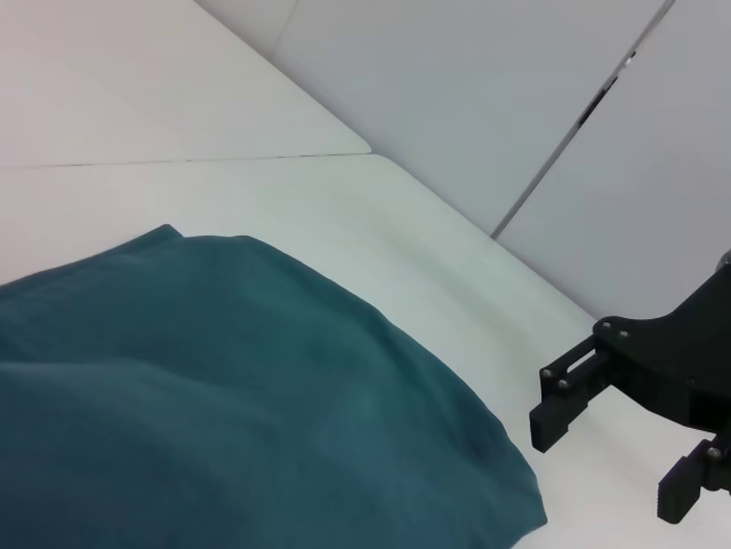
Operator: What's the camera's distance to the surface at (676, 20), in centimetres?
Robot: Its depth is about 67.4 cm.
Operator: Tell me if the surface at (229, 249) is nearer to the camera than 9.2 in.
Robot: no
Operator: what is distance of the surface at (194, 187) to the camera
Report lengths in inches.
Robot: 20.4 in, roughly.
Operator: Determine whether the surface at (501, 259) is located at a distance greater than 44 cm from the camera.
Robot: yes
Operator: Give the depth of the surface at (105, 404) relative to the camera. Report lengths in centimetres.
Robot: Roughly 23.4 cm.
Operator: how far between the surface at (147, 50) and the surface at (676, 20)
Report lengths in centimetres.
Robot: Around 51.3 cm.
